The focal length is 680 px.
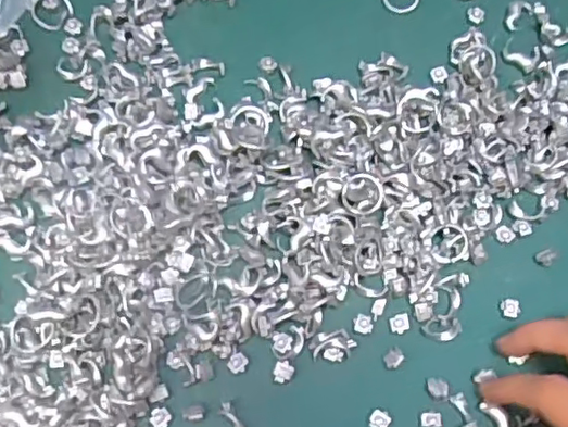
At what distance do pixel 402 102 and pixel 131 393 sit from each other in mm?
200

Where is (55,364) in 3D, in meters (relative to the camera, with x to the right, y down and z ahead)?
(-0.107, 0.071, 0.322)

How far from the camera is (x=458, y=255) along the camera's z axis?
33.3cm

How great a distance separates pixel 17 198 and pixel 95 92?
0.227 ft

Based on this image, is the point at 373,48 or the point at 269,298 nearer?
the point at 269,298

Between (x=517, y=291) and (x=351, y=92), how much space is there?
13.5cm

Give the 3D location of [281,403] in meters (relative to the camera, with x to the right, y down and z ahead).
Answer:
(-0.001, 0.089, 0.312)

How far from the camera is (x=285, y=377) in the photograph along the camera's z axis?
314 millimetres

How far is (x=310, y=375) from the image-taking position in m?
0.316

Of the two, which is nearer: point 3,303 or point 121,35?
point 3,303

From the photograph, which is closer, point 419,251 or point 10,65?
point 419,251

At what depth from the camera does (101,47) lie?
1.278 ft

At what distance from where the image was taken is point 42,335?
32.4 centimetres

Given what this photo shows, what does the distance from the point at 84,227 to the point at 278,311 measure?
0.104m

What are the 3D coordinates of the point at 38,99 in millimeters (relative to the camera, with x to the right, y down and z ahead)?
(-130, -60, 378)

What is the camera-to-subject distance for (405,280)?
1.080ft

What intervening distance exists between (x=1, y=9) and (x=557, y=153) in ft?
0.877

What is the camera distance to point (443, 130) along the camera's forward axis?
35.8 centimetres

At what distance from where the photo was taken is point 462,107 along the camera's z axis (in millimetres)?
362

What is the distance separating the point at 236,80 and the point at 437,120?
0.363 feet

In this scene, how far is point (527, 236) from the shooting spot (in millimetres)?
339
